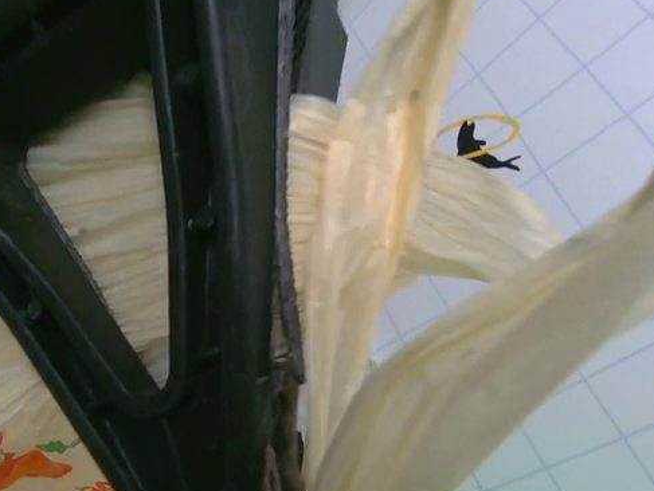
<question>What depth does the camera see the point at (627,70) at in cm? Reply in plain English.</question>
<answer>55.6 cm, roughly.</answer>
<question>How long would a straight line from the point at (504,171) to the point at (575,196) be in cm? Reply in plain English.</question>
<answer>Around 8.2 cm.</answer>
<question>what is distance of the point at (566,20) to the camera
Give it in cm. Reply in plain English.</question>
<answer>I'd estimate 59.8 cm.</answer>
<question>Estimate the distance between the camera and the point at (504,171). Give it in cm. Reply in plain English.</question>
<answer>The depth is 61.4 cm.</answer>
<question>Estimate depth: the point at (629,118). Give it in cm. Reply in plain English.</question>
<answer>Roughly 54.9 cm.</answer>
<question>I want to know how far the point at (627,70) is from the point at (629,118). Give it in cm. Reply in plain English.</question>
<answer>Approximately 5.1 cm.</answer>
<question>Distance, the point at (525,69) to the point at (566,20) in cm? Reply in plain English.</question>
<answer>Around 6.1 cm.</answer>
